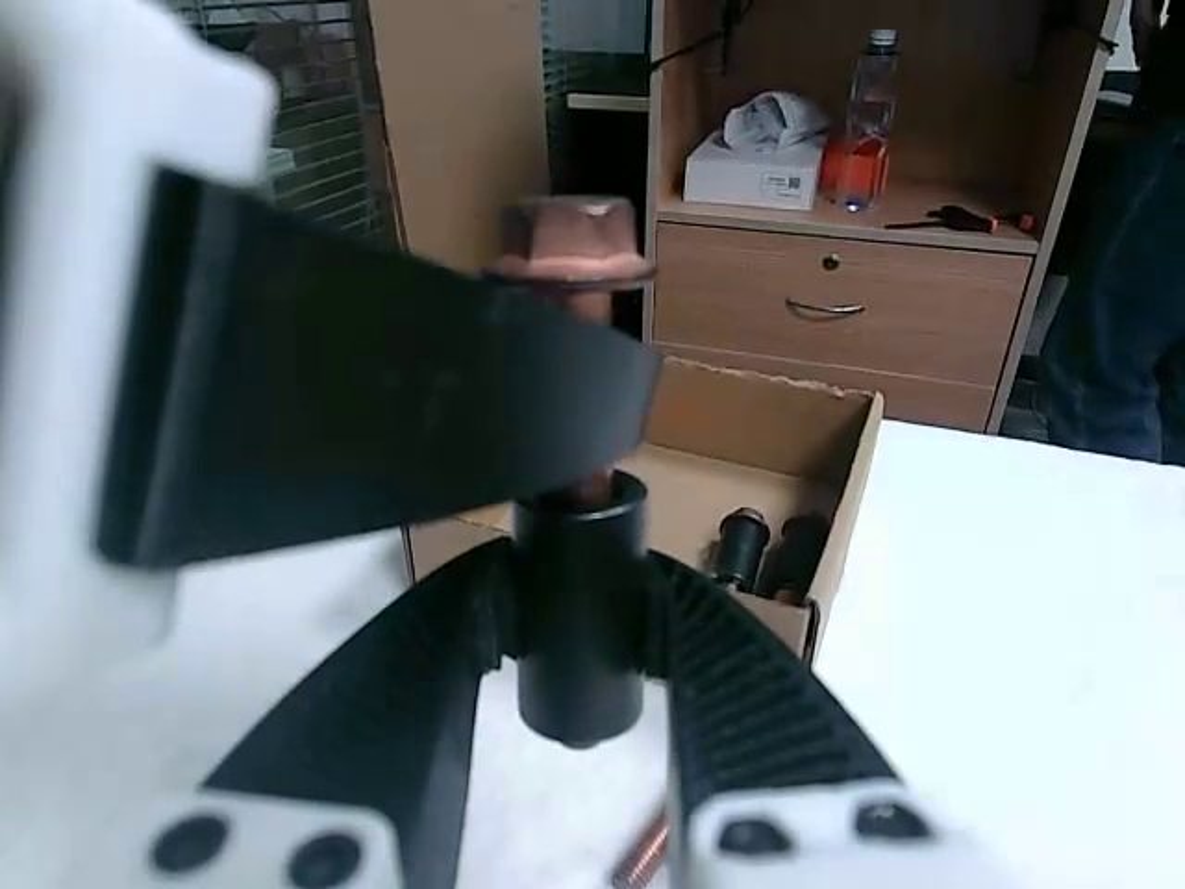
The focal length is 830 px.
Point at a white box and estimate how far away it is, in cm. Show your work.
Pixel: (780, 180)
Edges: (685, 165), (818, 174)
Span in pixels = √((818 - 685)² + (174 - 165)²) = 133 px
Actual span ≈ 18.4 cm
Depth = focal length · actual span / span in pixels = 830 · 18.4 / 133 = 114.8 cm
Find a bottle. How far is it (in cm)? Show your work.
Pixel: (874, 97)
Edges: (846, 117), (892, 123)
Span in pixels = √((892 - 846)² + (123 - 117)²) = 46 px
Actual span ≈ 6.0 cm
Depth = focal length · actual span / span in pixels = 830 · 6.0 / 46 = 108.3 cm
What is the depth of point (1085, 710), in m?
0.283
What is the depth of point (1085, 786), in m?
0.257
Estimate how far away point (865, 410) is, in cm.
37.0
